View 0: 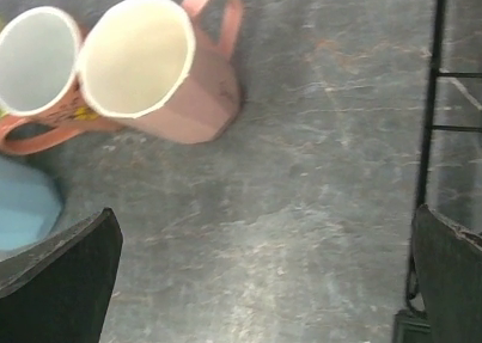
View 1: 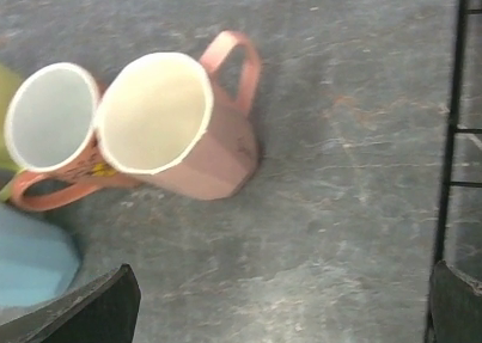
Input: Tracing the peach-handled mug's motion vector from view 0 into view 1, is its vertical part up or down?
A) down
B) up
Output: A) down
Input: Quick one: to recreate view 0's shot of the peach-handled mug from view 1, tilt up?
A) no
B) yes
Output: A) no
